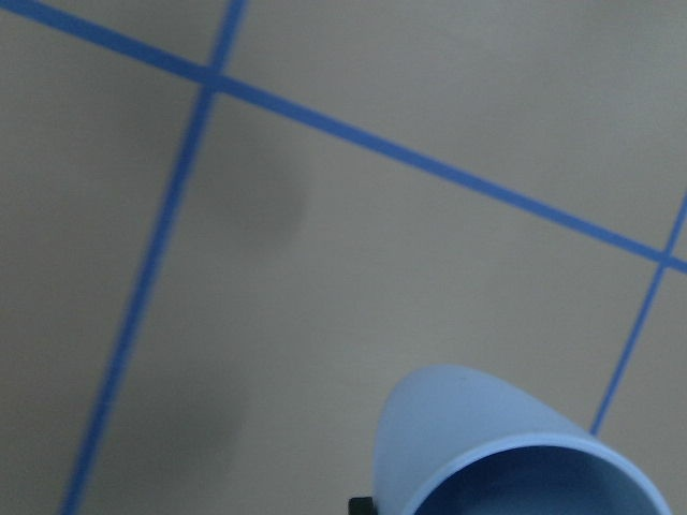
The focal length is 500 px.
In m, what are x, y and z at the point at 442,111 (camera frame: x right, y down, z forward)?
(0.068, -0.103, 0.344)

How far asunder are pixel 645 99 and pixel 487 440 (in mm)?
362

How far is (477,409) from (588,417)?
331 millimetres

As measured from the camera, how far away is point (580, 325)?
0.417m

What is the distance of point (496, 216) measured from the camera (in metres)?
0.372

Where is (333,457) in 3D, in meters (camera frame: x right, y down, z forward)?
(-0.008, 0.147, 0.372)

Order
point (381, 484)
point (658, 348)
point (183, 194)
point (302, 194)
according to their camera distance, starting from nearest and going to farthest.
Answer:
point (381, 484), point (183, 194), point (302, 194), point (658, 348)

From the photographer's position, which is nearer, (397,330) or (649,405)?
(397,330)

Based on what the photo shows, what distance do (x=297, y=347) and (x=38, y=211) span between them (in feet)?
0.585

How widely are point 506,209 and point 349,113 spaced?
0.460 feet

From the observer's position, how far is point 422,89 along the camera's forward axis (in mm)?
336

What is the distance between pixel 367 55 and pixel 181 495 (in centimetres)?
32.0

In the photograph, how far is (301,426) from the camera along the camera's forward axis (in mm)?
359

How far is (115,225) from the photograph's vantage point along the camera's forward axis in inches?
11.66

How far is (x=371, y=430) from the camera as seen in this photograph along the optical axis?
0.376 meters

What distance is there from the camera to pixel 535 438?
148 millimetres

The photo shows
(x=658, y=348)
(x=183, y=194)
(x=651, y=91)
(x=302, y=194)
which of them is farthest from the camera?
(x=658, y=348)

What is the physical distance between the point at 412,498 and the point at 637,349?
0.385 metres

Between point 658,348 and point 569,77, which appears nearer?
point 569,77

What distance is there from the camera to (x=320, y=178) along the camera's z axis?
0.327 meters

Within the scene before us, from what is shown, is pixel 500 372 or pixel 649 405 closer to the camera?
pixel 500 372

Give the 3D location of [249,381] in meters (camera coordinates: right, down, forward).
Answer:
(-0.064, 0.083, 0.341)

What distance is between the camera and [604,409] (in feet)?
1.457
